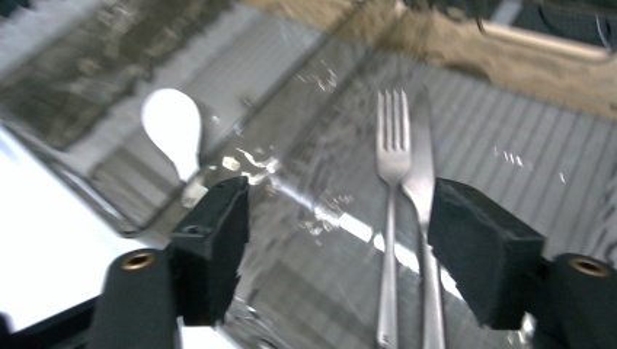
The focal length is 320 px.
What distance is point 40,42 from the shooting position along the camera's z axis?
0.354 metres

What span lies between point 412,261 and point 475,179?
0.071 m

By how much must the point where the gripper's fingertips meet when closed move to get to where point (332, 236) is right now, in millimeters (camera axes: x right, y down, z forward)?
(7, 34, 93)

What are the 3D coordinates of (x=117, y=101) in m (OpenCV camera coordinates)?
(-0.186, -0.072, 0.307)

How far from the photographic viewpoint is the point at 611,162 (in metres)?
0.201

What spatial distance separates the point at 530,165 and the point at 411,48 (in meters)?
0.138

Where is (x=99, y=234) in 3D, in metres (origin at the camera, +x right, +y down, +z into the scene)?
(-0.156, 0.045, 0.236)

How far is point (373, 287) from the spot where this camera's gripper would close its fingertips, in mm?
100

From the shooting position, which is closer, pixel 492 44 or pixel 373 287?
pixel 373 287

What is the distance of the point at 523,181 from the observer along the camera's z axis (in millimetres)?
204

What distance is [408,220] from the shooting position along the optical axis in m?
0.203

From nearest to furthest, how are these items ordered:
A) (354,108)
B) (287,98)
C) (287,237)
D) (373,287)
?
(373,287), (287,237), (287,98), (354,108)

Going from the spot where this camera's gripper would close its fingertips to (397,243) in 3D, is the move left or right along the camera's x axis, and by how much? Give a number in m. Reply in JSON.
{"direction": "right", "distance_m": 0.047}

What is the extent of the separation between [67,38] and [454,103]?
17.03 inches

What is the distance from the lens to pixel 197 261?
0.217 ft

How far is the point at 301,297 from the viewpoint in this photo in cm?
19.0

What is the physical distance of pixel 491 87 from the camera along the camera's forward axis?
0.245 meters

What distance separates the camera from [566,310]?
0.055 meters

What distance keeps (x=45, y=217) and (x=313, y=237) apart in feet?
0.721

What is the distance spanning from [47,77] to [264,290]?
34.9 centimetres

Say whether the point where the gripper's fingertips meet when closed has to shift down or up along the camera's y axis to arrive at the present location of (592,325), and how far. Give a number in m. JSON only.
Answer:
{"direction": "down", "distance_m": 0.017}

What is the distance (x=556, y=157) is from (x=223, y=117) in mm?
250

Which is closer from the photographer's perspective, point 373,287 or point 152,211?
point 373,287

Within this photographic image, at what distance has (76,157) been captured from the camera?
281 mm

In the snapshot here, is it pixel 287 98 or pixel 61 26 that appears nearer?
pixel 287 98

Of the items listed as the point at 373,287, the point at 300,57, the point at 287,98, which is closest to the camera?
the point at 373,287

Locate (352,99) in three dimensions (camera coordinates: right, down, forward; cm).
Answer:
(3.7, -6.2, 26.1)
